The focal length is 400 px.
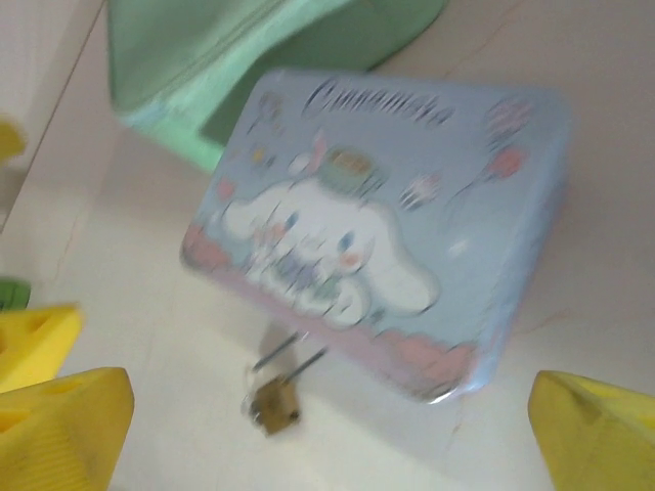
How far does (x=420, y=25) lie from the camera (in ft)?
0.91

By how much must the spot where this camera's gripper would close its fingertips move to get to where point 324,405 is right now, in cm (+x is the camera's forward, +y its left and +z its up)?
(15.1, 0.2, -6.4)

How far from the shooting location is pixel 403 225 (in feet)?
0.56

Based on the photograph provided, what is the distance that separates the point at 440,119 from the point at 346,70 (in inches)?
5.58

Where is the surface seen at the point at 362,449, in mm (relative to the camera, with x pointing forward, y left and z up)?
(225, -21, -115)

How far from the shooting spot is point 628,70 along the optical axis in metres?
0.21

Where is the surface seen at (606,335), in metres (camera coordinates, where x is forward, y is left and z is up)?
(0.183, -0.129, -0.041)

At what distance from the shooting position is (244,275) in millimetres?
208

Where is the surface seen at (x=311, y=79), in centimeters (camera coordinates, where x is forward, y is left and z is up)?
(22.1, 0.8, 9.2)

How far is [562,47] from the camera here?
0.759 feet

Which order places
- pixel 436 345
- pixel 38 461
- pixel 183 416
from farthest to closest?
pixel 183 416
pixel 436 345
pixel 38 461

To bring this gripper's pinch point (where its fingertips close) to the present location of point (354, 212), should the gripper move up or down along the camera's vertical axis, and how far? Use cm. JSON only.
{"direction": "up", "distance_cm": 4.9}

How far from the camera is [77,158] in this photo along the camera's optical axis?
20.51 inches

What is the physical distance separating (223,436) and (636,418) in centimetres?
26.3

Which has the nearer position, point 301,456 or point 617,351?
point 617,351

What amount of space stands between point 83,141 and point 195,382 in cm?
39.4

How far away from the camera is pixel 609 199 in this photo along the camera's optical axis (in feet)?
0.65

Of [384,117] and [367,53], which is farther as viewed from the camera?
[367,53]

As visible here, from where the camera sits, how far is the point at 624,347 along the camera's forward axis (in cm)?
17.8

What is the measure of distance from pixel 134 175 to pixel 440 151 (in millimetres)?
369

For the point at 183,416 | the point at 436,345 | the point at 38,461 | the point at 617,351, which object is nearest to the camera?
the point at 38,461

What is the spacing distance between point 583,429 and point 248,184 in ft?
0.62

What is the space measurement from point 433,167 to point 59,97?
2.200ft

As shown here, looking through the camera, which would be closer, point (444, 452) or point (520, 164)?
point (520, 164)

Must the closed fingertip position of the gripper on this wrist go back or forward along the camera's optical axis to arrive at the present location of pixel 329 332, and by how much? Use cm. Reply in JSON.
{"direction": "forward", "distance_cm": 8.0}

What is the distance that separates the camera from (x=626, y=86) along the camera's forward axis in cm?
20.8

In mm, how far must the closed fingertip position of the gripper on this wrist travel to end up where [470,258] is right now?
83
